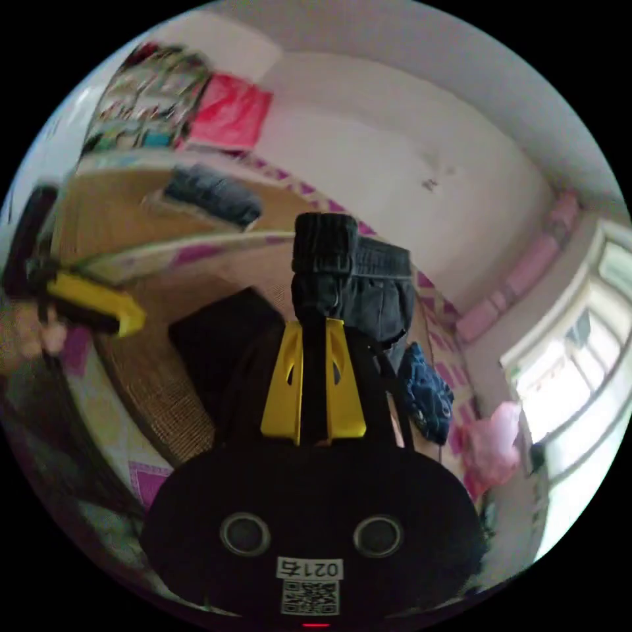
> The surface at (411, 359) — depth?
around 72.0 cm
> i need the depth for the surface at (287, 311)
around 55.1 cm
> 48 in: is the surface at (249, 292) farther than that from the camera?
nope
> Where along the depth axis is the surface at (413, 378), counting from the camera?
around 64.1 cm
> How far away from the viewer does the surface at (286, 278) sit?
around 66.4 cm
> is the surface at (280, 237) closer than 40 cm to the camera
nope
